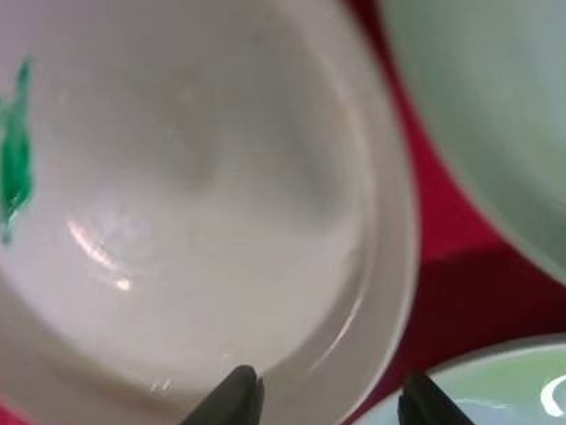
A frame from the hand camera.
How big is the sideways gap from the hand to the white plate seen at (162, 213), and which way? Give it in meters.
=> Looks like 0.054 meters to the left.
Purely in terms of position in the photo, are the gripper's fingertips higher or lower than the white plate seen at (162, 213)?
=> The gripper's fingertips are lower in the photo.
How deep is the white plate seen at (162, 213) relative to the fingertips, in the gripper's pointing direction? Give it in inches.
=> Around 2.5 inches forward.
